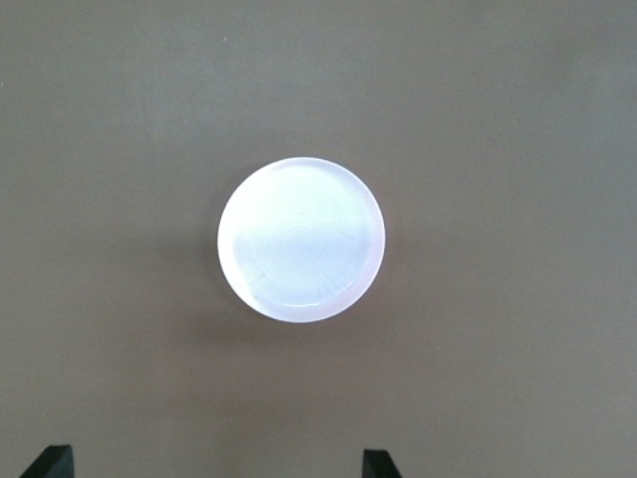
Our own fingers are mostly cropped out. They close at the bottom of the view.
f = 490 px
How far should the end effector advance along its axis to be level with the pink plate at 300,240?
40.2 centimetres

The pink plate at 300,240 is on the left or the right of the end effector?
right

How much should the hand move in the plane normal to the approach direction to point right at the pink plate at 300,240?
6.6 centimetres right, 6.0 centimetres up

